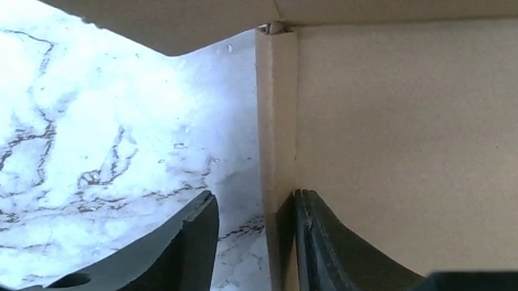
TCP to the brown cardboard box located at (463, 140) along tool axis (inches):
0.6
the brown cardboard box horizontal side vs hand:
right
